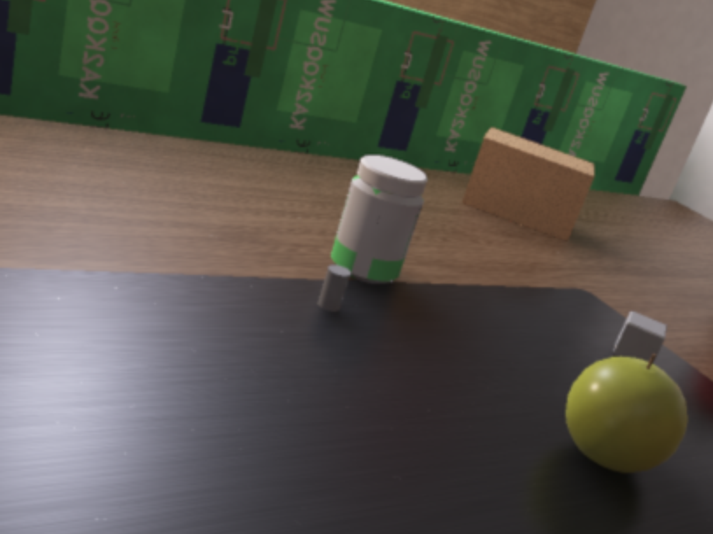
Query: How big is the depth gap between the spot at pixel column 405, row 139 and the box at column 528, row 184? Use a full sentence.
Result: With the box at column 528, row 184 set to zero depth, the spot at pixel column 405, row 139 sits at 20.8 cm.
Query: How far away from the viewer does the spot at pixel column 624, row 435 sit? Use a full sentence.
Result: From where the picture was taken, the spot at pixel column 624, row 435 is about 47.9 cm away.
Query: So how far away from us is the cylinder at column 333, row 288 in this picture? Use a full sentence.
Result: In this image, the depth of the cylinder at column 333, row 288 is roughly 61.1 cm.
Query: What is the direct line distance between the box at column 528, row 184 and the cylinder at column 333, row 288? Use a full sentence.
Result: The actual distance between the box at column 528, row 184 and the cylinder at column 333, row 288 is close to 43.7 cm.
